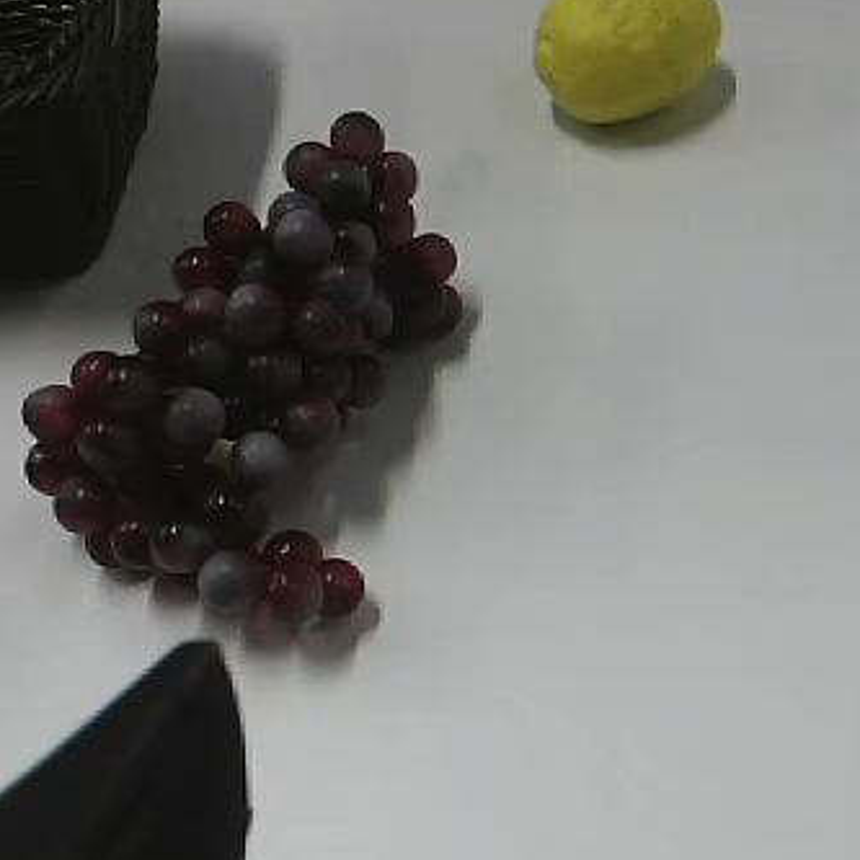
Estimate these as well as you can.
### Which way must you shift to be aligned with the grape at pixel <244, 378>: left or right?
Left, as far as I can tell.

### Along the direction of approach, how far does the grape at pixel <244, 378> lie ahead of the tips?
26.9 centimetres from the fingertips.

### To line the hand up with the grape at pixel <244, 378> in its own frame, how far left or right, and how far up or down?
Shift 9.5 centimetres left and 6.1 centimetres down.

